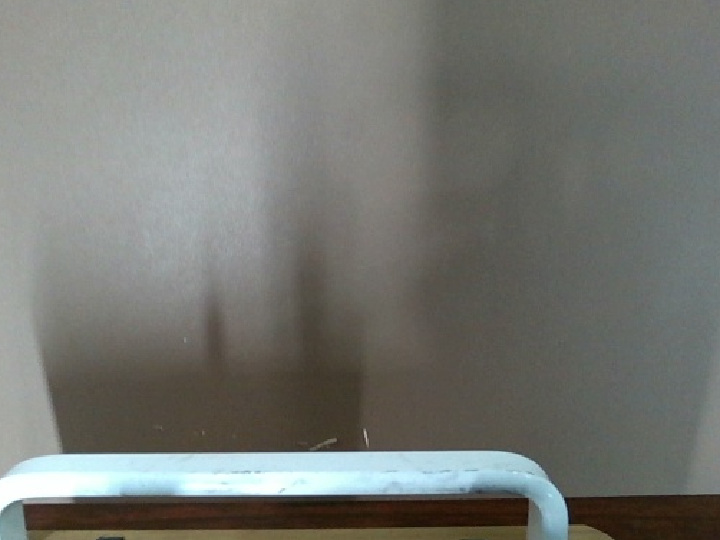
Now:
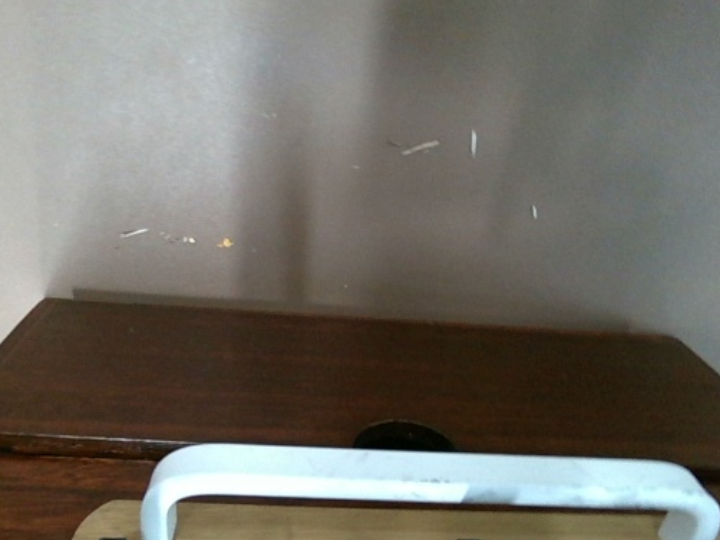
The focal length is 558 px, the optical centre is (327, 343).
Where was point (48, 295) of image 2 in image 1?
out of view
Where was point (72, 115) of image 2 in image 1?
[52, 443]
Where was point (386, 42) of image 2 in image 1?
[282, 376]
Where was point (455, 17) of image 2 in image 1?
[332, 355]
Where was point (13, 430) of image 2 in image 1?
out of view
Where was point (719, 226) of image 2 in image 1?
[599, 478]
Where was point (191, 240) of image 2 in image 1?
hidden
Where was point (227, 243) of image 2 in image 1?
hidden
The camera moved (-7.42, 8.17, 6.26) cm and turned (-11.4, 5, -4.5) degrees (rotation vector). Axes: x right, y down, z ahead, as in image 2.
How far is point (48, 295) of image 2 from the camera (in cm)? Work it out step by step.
Match in image 1: out of view, so can't triangulate
Depth by eye ≈ 28.5 cm
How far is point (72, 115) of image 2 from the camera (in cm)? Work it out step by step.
Match in image 1: (52, 443)
Lens distortion: small
Without the rotation = (52, 443) rotated by (11.4, -5, 4.5) degrees = (-11, 309)
Parallax in y = 309 - 115 = 194 px
Pixels from centre = 309 - 343 = -34 px
Depth = (focal length * move down - pixels from centre * move ahead) / parallax = (558 * 8.17 - (-34) * 6.26) / 194 = (4558.86 - (-212.84)) / 194 = 4771.7 / 194 = 24.6 cm
